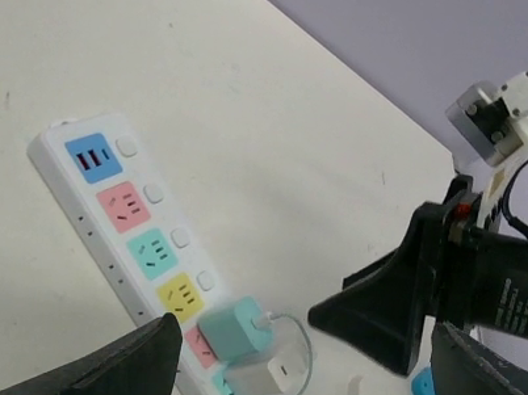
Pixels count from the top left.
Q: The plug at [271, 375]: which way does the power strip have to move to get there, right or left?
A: right
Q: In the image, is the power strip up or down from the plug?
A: up
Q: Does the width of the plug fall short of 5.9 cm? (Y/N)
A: Y
